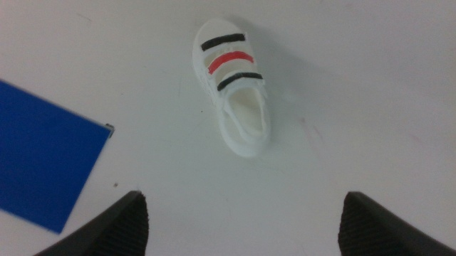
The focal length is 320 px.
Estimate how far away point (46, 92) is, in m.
0.305
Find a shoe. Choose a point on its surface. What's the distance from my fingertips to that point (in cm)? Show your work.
Where the fingertips would meet: pixel (243, 216), depth ≈ 11.9 cm
Shoe: pixel (234, 84), depth ≈ 28.0 cm
Forward = object depth − fingertip depth = 28.0 − 11.9 = 16.1 cm
Right of the fingertips ≈ 0.2 cm
Down from the fingertips ≈ -7.1 cm
Total distance = √(forward² + right² + down²) = √(16.1² + 0.2² + (-7.1)²) = 17.6 cm
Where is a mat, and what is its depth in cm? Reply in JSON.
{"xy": [43, 163], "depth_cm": 29.6}
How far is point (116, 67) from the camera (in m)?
0.315
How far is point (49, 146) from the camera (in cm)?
29.9
